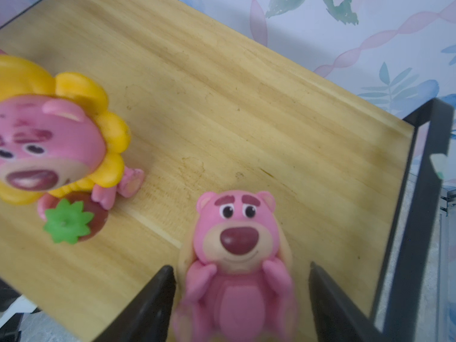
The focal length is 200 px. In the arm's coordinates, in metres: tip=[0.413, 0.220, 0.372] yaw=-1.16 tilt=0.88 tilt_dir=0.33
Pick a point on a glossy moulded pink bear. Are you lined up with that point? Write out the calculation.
Glossy moulded pink bear: at (236, 231)
Where the gripper would land if lowered straight down: (239, 276)
Gap right in the image: about -0.004 m
Gap up in the image: about 0.017 m
Image right, in the arm's axes = (cos(yaw), sin(yaw)) = (cos(-1.16), sin(-1.16)) = (0.399, -0.917)
Image up, in the arm's axes = (-sin(yaw), cos(yaw)) = (0.917, 0.399)
Move = gap right * image right + gap up * image up = -0.004 * (0.399, -0.917) + 0.017 * (0.917, 0.399) = (0.014, 0.010) m
Target = tip + move = (0.413, 0.220) + (0.014, 0.010) = (0.427, 0.230) m
Length of the move = sqrt(0.014^2 + 0.010^2) = 0.017 m
Lined up (within 0.02 m)? 0.017 < 0.02, so yes
